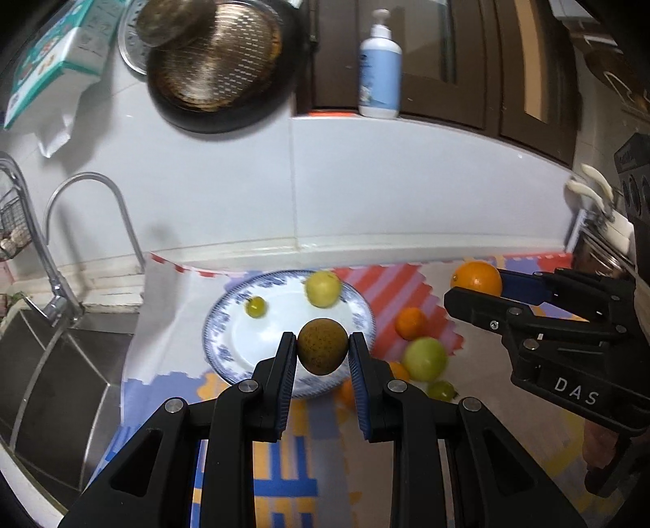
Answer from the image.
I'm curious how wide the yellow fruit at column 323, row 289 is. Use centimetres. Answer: 4.8 cm
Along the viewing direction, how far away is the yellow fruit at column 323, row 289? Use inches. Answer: 12.6 in
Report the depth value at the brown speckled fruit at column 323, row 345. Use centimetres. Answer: 11.1 cm
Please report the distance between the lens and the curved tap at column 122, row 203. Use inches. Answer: 9.1 in
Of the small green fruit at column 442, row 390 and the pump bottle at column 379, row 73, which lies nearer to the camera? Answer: The small green fruit
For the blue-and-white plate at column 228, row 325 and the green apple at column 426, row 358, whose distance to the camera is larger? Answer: The blue-and-white plate
